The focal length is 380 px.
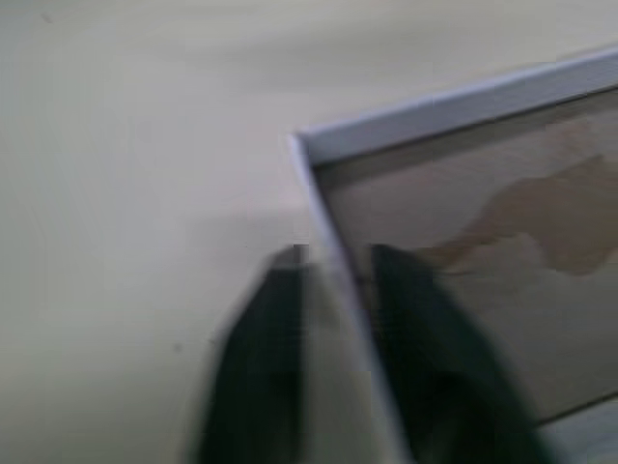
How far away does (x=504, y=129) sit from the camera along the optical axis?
0.122 metres

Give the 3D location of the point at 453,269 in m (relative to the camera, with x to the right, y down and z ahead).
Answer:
(0.041, 0.010, 0.104)

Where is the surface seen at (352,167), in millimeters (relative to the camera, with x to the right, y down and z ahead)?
(14, -19, 113)

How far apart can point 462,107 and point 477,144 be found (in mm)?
13

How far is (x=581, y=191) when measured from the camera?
116mm

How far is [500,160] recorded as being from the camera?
0.119m

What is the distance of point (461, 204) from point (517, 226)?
1.7cm

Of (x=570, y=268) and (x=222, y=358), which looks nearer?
(x=222, y=358)

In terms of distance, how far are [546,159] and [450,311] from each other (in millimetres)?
80

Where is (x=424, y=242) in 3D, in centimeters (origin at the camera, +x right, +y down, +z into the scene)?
(3.4, 0.3, 10.8)

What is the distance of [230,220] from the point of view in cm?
10.7

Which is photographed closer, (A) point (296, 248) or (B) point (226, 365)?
(B) point (226, 365)

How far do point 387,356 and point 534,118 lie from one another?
3.84 inches

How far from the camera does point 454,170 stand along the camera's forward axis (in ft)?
0.386

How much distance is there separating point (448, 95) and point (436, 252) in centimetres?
5.1

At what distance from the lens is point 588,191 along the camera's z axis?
11.6 cm

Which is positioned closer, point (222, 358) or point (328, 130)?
point (222, 358)

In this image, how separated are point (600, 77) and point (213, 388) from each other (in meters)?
0.149

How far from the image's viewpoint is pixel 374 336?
0.259ft

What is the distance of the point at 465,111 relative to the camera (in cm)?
11.7

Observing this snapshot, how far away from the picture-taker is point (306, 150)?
112 millimetres
